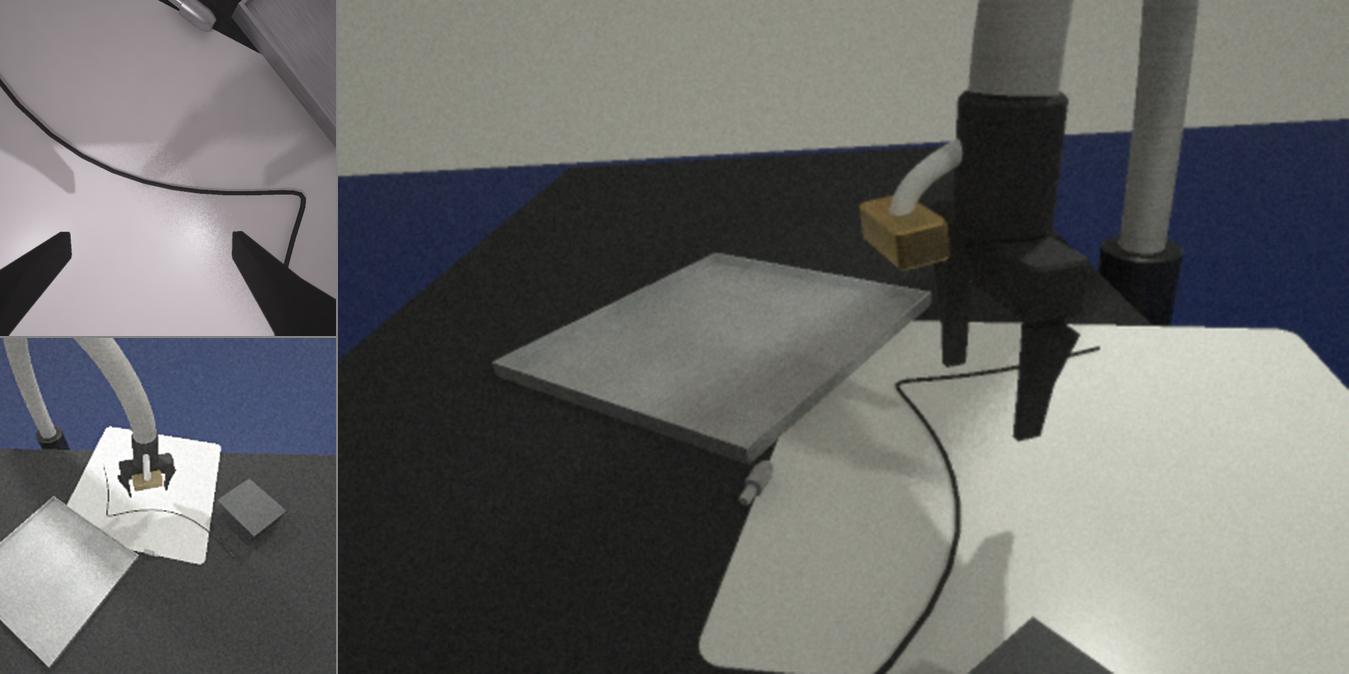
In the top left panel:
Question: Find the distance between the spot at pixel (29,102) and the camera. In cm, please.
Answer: The camera is 15.8 cm from the spot at pixel (29,102).

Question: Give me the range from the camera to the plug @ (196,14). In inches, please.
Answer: Approximately 5.6 in.

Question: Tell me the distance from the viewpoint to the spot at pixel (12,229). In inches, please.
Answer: I'd say 6.6 in.

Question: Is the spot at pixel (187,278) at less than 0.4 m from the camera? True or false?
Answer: true

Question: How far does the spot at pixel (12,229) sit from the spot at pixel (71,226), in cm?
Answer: It comes to 5.2 cm.

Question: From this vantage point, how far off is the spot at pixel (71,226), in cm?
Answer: I'd estimate 17.0 cm.

